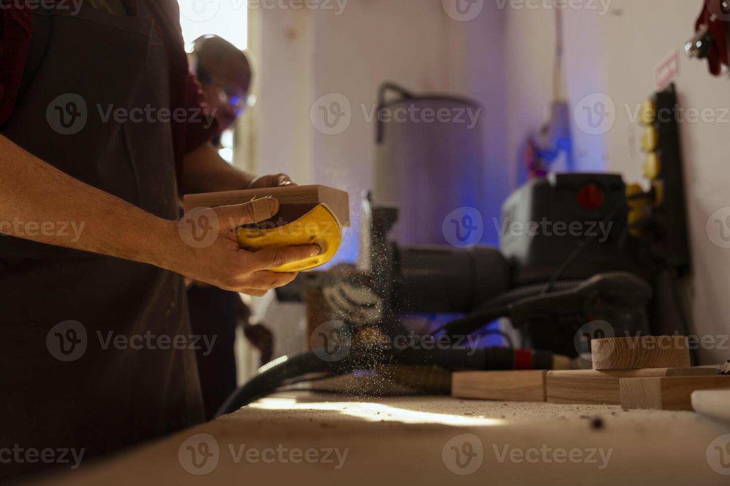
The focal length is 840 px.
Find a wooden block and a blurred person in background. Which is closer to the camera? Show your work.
Wooden block: pixel (605, 383), depth ≈ 111.5 cm
Blurred person in background: pixel (205, 297), depth ≈ 194.5 cm
Comparison: 111.5 < 194.5
Answer: wooden block
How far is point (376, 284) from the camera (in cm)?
136.1
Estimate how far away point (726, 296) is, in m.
1.544
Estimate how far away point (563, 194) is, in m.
1.982
